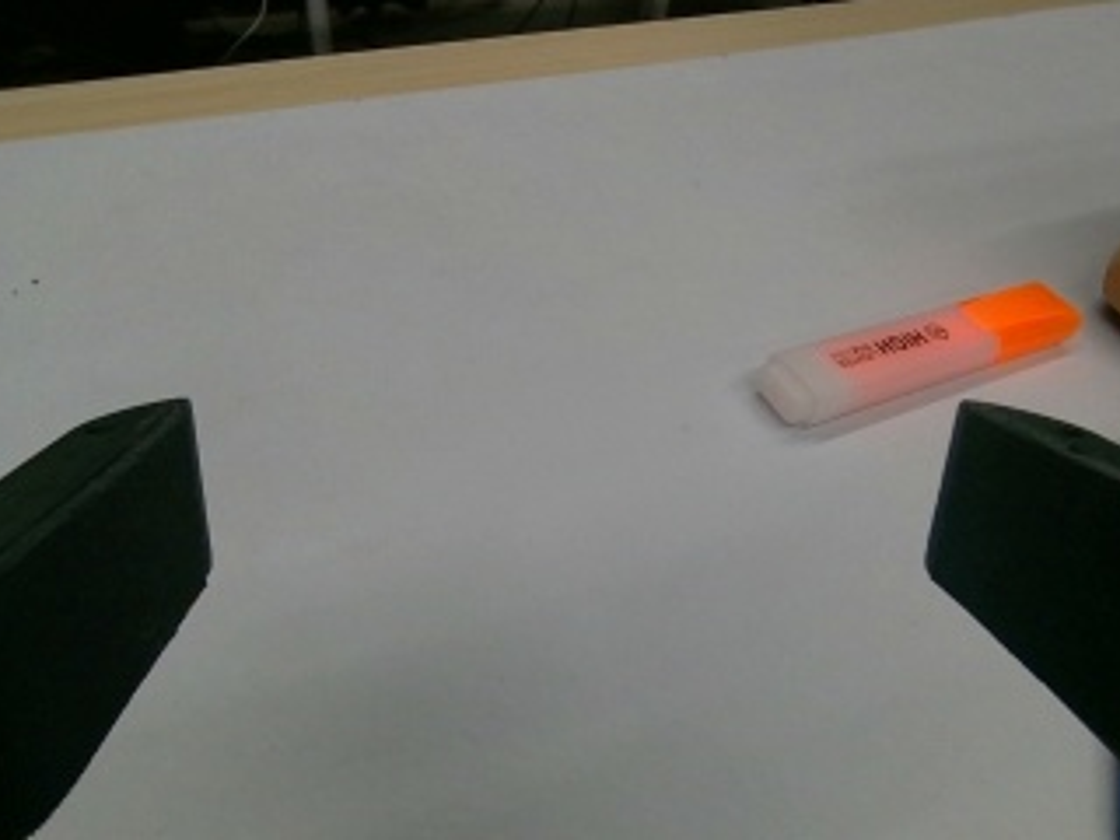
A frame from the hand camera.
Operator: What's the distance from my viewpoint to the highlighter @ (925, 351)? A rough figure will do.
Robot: ~9 in.
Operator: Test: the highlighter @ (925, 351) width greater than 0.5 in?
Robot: Yep.
